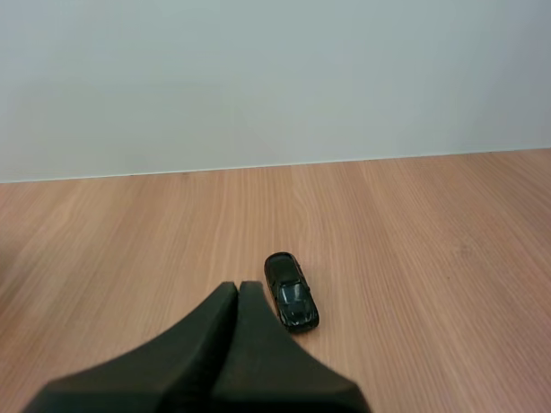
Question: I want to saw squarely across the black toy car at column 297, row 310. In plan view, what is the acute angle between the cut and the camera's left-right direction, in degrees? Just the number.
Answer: 13

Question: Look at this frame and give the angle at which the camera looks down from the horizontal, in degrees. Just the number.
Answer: 37

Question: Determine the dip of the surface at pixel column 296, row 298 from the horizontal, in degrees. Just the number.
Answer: 8

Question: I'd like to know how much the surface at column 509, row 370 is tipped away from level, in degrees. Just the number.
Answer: 0

